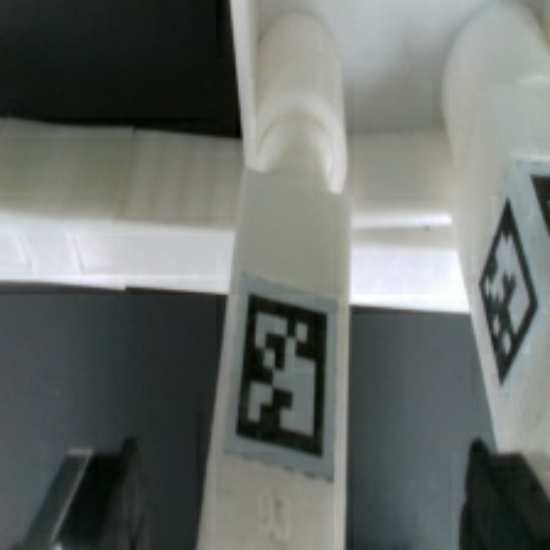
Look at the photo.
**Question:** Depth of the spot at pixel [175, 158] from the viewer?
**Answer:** In camera coordinates, the spot at pixel [175, 158] has a depth of 15.0 cm.

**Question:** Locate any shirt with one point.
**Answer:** I can't spot any shirt.

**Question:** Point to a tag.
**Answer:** [290, 369]

